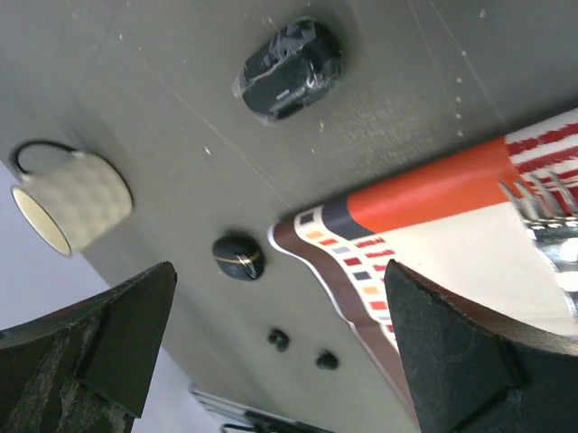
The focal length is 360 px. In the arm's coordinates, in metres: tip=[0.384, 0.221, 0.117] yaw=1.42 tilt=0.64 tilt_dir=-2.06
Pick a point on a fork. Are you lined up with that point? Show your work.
Fork: at (551, 225)
Spot straight below the gripper: (375, 169)
Gap right in the picture ~ 0.093 m
Gap up in the picture ~ 0.001 m
Picture right, in the arm's axes = (cos(yaw), sin(yaw)) = (cos(1.42), sin(1.42)) = (0.150, 0.989)
Picture up, in the arm's axes = (-sin(yaw), cos(yaw)) = (-0.989, 0.150)
Move = gap right * picture right + gap up * picture up = 0.093 * (0.150, 0.989) + 0.001 * (-0.989, 0.150) = (0.013, 0.092) m
New position = tip + move = (0.384, 0.221) + (0.013, 0.092) = (0.397, 0.313) m
Distance to move = sqrt(0.013**2 + 0.092**2) = 0.093 m
Lined up (within 0.02 m)? 0.093 >= 0.02, so no
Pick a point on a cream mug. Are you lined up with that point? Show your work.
Cream mug: at (75, 202)
Spot straight below the gripper: (375, 169)
Gap right in the picture ~ -0.279 m
Gap up in the picture ~ -0.104 m
Picture right, in the arm's axes = (cos(yaw), sin(yaw)) = (cos(1.42), sin(1.42)) = (0.150, 0.989)
Picture up, in the arm's axes = (-sin(yaw), cos(yaw)) = (-0.989, 0.150)
Move = gap right * picture right + gap up * picture up = -0.279 * (0.150, 0.989) + (-0.104) * (-0.989, 0.150) = (0.061, -0.292) m
New position = tip + move = (0.384, 0.221) + (0.061, -0.292) = (0.445, -0.071) m
Distance to move = sqrt(0.061**2 + (-0.292)**2) = 0.298 m
Lined up (within 0.02 m)? 0.298 >= 0.02, so no
